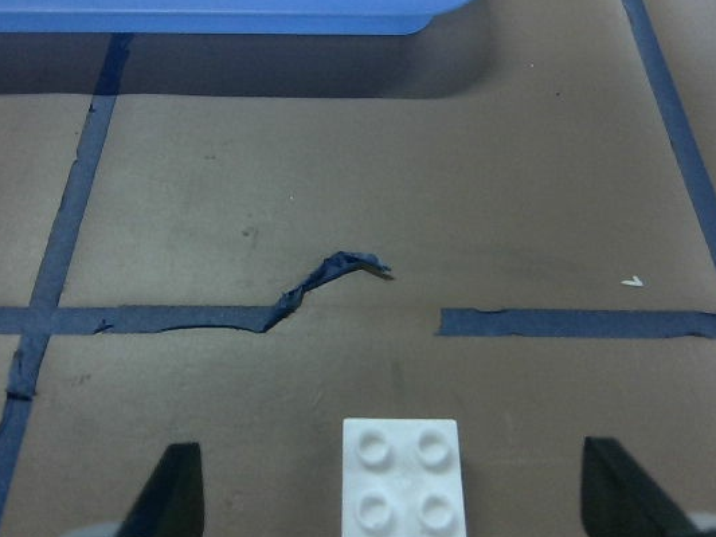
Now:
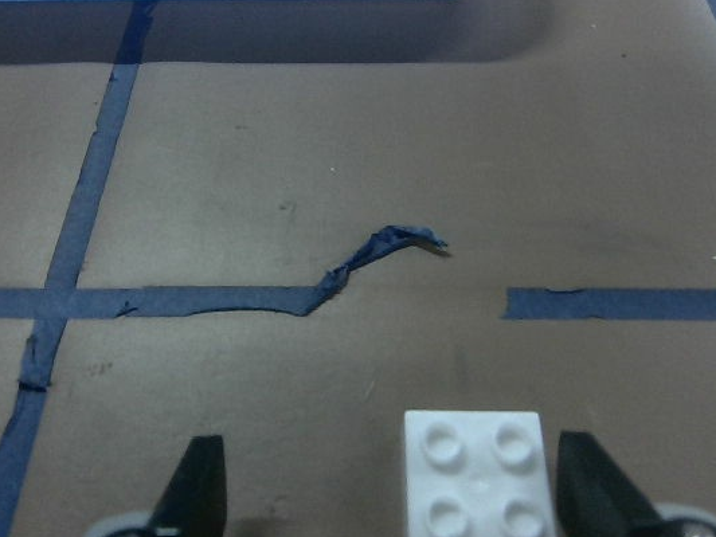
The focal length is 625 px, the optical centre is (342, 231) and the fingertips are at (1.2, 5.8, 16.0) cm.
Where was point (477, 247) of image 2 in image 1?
[417, 271]
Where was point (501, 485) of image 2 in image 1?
[421, 482]
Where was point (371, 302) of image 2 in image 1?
[321, 321]
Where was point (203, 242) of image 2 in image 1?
[173, 265]
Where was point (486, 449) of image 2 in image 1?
[410, 451]
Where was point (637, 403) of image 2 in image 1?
[547, 410]
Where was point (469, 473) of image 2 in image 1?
[395, 472]
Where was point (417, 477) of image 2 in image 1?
[351, 475]
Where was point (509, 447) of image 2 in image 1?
[429, 450]
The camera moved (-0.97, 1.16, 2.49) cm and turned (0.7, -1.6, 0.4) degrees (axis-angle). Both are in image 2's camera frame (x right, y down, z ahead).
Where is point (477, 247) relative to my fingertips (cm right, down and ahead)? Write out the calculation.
In image 1: (417, 271)
Lens distortion: small
Without the rotation = (417, 271) rotated by (-0.7, 1.6, -0.4) degrees = (435, 278)
Parallax in x = 435 - 477 = -42 px
Pixels from centre = 435 - 342 = 93 px
Depth = (focal length * move right - pixels from centre * move ahead) / parallax = (625 * (-0.97) - 93 * 2.49) / (-42) = (-606.25 - 231.57) / (-42) = -837.82 / (-42) = 19.9 cm
Right of the camera = (x - centre x) * depth / focal length = (477 - 342) * 19.9 / 625 = 4.3 cm
Down from the camera = (y - centre y) * depth / focal length = (247 - 231) * 19.9 / 625 = 0.5 cm
From the fingertips = (right, down, depth) - fingertips = (4.3, 0.5, 19.9) - (1.2, 5.8, 16.0) = (3.1, -5.3, 3.9) cm
Would closing now pinch that exact spot? no
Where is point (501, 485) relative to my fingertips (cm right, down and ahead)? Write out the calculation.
In image 1: (421, 482)
Lens distortion: small
Without the rotation = (421, 482) rotated by (-0.7, 1.6, -0.4) degrees = (441, 491)
Parallax in x = 441 - 501 = -60 px
Pixels from centre = 441 - 342 = 99 px
Depth = (focal length * move right - pixels from centre * move ahead) / parallax = (625 * (-0.97) - 99 * 2.49) / (-60) = (-606.25 - 246.51) / (-60) = -852.76 / (-60) = 14.2 cm
Right of the camera = (x - centre x) * depth / focal length = (501 - 342) * 14.2 / 625 = 3.6 cm
Down from the camera = (y - centre y) * depth / focal length = (485 - 231) * 14.2 / 625 = 5.8 cm
From the fingertips = (right, down, depth) - fingertips = (3.6, 5.8, 14.2) - (1.2, 5.8, 16.0) = (2.4, 0.0, -1.8) cm
Would closing now pinch that exact spot? maybe
